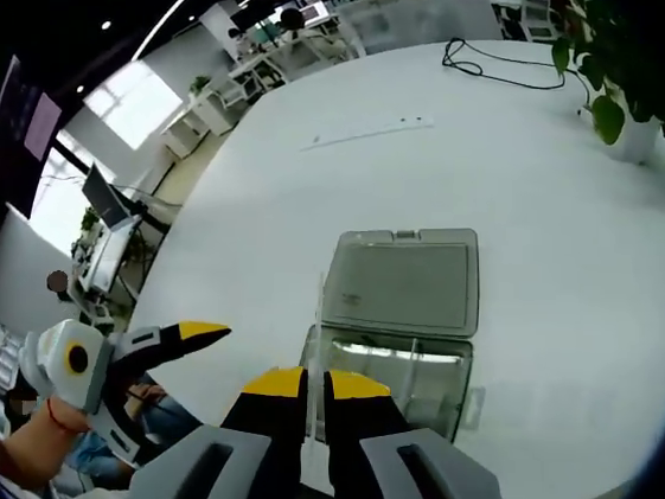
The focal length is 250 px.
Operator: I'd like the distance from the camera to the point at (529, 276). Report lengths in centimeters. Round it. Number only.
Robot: 21
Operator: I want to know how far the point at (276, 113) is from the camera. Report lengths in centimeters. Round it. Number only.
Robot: 76
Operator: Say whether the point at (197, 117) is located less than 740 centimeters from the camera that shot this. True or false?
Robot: true
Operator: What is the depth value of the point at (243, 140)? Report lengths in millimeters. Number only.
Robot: 751
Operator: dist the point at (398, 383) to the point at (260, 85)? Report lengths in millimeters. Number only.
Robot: 3881
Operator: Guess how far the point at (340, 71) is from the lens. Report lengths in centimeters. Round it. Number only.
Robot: 75
